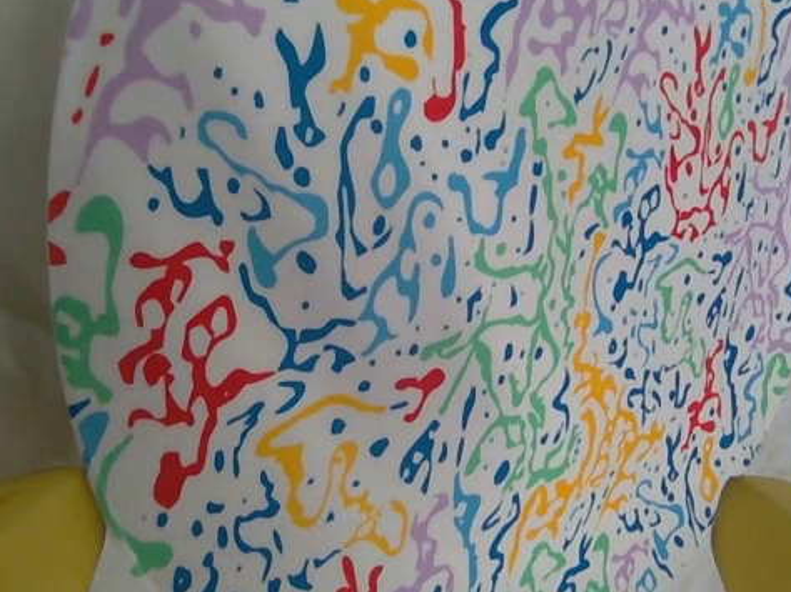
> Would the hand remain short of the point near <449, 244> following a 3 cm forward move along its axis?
Yep.
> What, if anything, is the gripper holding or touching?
Nothing is clearly held; any contact cannot be confirmed from this view
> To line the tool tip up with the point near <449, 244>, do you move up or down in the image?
up
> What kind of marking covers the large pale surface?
Multicoloured abstract squiggles, blobs and dots
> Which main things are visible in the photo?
A large decorated surface with curved edges and two yellow gripper fingers
